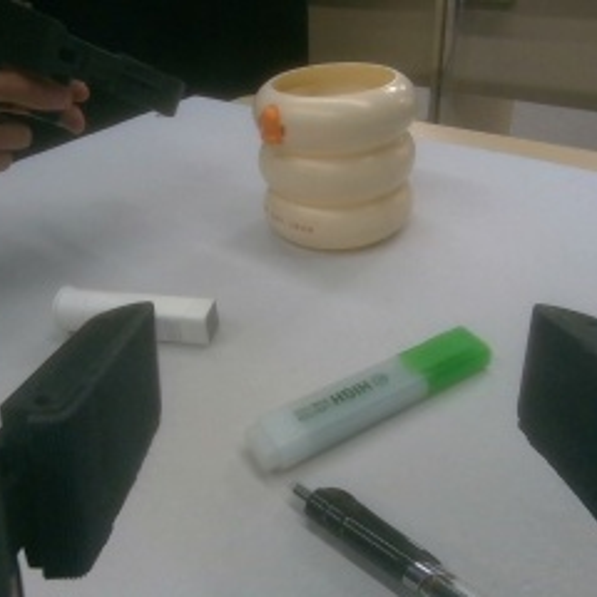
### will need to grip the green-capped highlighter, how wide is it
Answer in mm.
22 millimetres

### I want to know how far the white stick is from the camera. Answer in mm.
286 millimetres

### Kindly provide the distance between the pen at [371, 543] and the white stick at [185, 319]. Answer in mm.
150 millimetres

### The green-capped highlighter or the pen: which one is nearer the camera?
the pen

